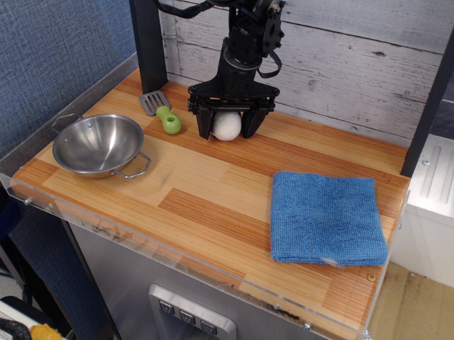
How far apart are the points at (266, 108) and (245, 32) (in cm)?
10.3
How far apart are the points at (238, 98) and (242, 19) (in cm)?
8.3
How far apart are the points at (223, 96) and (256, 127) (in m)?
0.06
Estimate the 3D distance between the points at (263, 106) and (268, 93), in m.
0.02
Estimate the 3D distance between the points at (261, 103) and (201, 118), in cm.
7.0
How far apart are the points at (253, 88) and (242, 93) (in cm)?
2.3
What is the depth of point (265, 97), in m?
0.49
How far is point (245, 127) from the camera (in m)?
0.53
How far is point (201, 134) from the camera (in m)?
0.50
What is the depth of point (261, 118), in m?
0.49
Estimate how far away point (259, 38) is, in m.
0.41
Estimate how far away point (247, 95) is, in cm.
46.6
